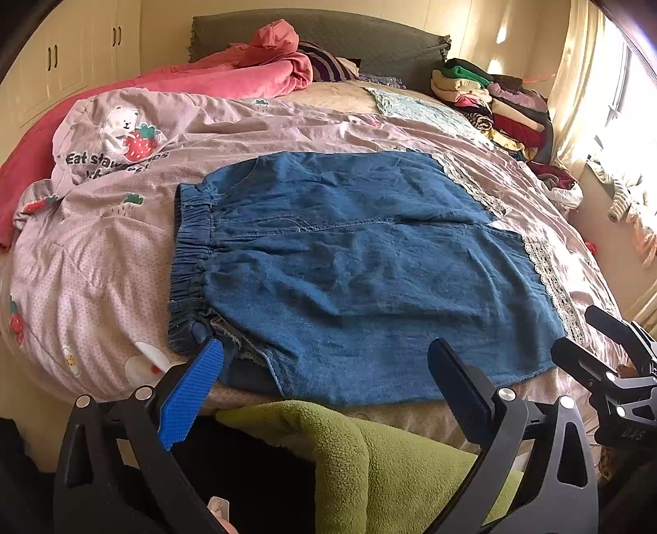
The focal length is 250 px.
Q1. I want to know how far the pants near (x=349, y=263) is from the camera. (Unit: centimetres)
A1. 22.8 centimetres

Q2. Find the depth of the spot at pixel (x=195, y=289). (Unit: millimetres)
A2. 181 millimetres

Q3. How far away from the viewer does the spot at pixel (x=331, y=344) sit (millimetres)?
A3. 184 millimetres

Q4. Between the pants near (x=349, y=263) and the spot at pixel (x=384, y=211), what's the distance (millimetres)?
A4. 97 millimetres

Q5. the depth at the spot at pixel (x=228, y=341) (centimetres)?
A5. 16.4 centimetres

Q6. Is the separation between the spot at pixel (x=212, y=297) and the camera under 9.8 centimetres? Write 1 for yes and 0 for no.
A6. 0

